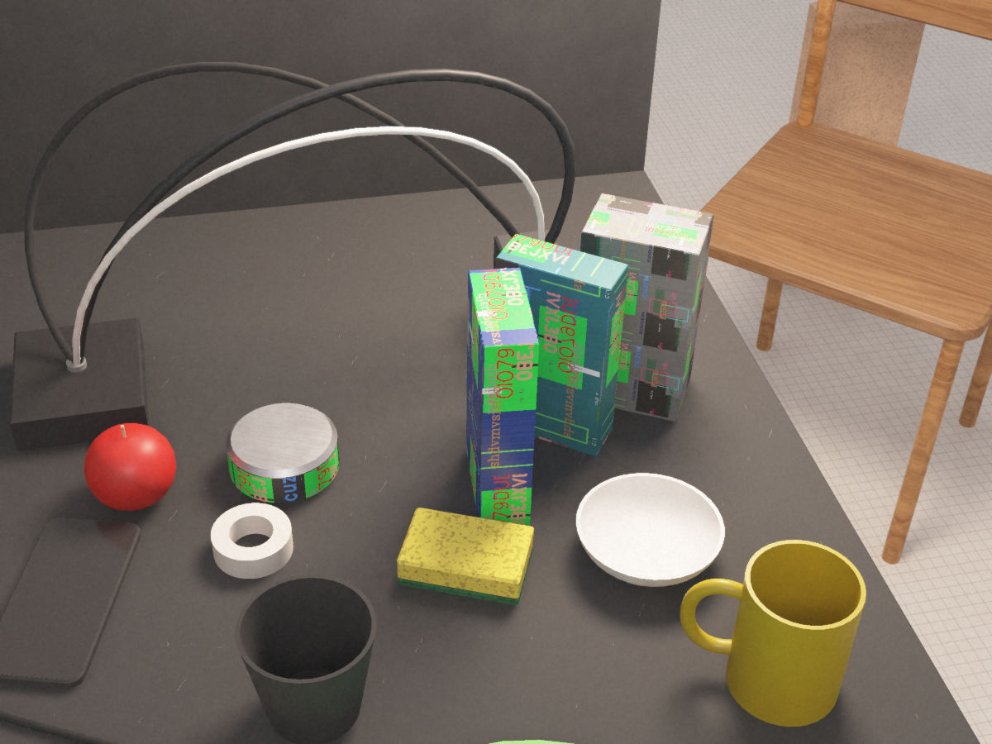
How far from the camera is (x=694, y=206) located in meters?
2.886

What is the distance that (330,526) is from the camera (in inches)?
40.32

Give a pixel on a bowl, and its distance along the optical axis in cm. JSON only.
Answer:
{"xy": [650, 529], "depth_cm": 102.3}

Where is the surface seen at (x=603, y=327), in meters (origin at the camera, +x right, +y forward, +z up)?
(0.079, 1.009, 0.033)

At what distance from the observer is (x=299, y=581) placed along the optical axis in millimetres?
878

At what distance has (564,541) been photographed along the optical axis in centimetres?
101.7

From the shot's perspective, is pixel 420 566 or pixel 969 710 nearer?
pixel 420 566

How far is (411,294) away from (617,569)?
39.8 centimetres

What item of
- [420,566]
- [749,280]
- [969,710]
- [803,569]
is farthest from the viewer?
[749,280]

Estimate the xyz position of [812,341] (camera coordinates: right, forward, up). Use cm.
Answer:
(58.4, 253.1, 5.6)

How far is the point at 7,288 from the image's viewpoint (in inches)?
49.12

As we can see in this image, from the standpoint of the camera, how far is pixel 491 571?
0.959 meters

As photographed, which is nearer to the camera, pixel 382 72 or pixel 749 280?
pixel 382 72

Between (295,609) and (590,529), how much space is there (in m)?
0.236

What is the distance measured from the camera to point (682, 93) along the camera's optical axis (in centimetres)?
327.8

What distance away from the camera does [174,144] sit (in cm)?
133.2

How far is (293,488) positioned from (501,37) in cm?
54.0

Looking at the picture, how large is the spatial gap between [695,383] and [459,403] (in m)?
0.202
